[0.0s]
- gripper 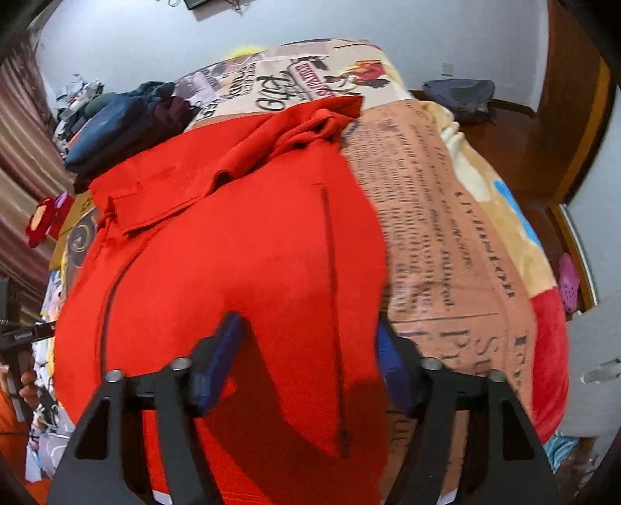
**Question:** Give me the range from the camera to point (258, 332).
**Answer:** It's about 10.9 cm away.

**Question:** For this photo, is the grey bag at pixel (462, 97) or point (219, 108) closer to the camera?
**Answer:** Pretty sure it's point (219, 108).

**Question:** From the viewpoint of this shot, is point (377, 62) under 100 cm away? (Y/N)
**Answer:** Y

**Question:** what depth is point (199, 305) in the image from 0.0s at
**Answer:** Point (199, 305) in the image from 0.0s sits about 12.2 cm away.

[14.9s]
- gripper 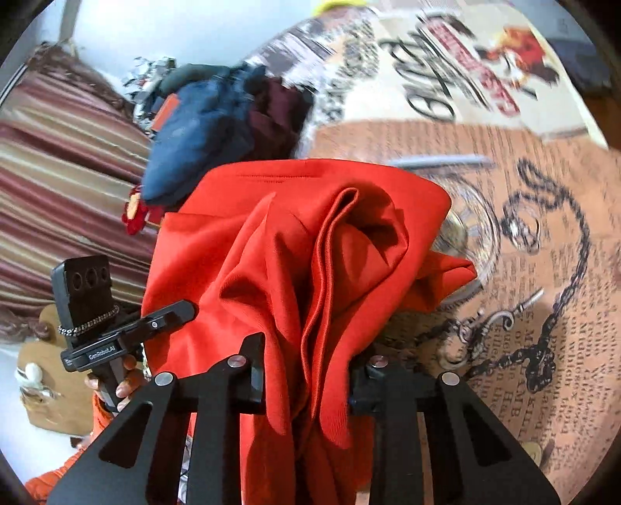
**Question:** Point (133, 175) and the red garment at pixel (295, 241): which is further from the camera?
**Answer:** Looks like point (133, 175).

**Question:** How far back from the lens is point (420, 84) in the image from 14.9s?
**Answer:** Maybe 21.7 cm.

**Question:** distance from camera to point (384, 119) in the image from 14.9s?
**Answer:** Roughly 22.5 cm.

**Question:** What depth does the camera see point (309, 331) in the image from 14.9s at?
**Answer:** Maybe 8.9 cm.

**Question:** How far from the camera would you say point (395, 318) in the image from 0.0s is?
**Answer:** Its depth is about 10.8 cm.

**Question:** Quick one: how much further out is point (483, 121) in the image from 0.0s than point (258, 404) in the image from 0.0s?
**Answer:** Depth difference is 85.9 cm.

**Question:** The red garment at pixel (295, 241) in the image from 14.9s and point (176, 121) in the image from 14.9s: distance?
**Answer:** Around 40.1 cm.

